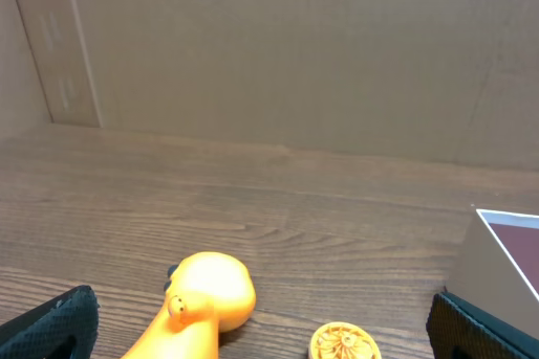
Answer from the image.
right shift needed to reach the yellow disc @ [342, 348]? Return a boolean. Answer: true
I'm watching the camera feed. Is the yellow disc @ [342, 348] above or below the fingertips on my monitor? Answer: below
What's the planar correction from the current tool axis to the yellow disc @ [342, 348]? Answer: 5.7 centimeters to the right, then 14.5 centimeters down
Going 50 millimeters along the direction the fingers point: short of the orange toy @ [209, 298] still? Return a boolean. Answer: true
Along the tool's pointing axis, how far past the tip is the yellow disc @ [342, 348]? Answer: 9.9 centimeters
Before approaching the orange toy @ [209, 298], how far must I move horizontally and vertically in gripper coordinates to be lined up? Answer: 3.8 centimeters to the left, then 10.2 centimeters down
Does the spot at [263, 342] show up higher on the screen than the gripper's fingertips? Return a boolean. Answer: false
